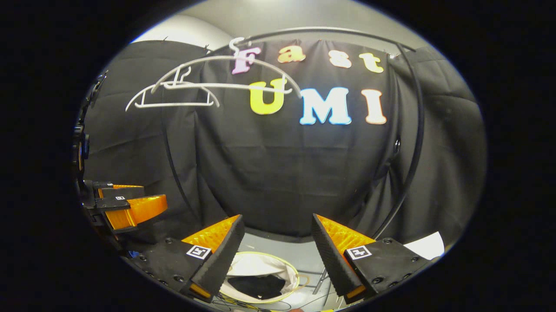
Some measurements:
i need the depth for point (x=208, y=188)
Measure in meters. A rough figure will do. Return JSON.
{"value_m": 1.14}
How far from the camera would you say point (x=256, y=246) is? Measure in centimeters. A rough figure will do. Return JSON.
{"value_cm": 98}
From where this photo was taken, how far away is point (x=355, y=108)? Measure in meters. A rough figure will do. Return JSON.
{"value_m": 0.79}
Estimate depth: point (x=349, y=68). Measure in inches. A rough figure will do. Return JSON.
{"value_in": 29}
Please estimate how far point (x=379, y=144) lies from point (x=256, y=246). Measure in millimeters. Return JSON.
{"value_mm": 1347}
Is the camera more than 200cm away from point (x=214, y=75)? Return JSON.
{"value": false}
